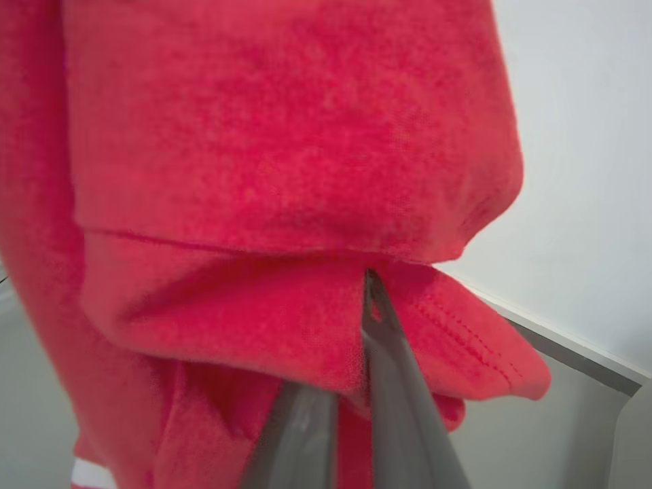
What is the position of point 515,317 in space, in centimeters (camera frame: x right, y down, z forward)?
(36.3, 13.9, 58.2)

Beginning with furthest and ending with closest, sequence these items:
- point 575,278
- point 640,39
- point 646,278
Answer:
point 575,278
point 646,278
point 640,39

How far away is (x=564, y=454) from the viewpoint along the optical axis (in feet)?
1.469

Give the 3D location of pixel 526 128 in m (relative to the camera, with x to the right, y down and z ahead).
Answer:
(0.301, -0.177, 0.472)

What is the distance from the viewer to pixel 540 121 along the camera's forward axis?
456mm

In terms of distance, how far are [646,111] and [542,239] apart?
222mm

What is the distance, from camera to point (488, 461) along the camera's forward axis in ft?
1.503

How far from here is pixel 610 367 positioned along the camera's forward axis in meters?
0.495

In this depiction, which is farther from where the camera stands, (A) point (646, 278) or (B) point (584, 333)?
(B) point (584, 333)

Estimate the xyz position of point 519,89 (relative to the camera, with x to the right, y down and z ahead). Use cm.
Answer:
(28.0, -22.7, 46.0)

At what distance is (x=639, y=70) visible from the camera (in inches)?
14.02

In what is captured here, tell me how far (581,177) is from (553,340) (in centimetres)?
30.3

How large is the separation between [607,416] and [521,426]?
159mm

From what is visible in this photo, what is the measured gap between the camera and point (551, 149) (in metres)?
0.458

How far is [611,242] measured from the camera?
0.442m

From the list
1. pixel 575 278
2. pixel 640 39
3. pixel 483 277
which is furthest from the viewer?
pixel 483 277

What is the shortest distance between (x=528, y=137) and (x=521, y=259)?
0.687 ft

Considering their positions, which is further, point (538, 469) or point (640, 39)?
point (538, 469)

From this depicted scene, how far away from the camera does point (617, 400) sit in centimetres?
49.4

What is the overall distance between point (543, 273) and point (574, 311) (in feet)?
0.285

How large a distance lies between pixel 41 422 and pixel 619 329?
88.0 cm

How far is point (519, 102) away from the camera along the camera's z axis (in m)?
0.465

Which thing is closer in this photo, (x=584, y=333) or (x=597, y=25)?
(x=597, y=25)
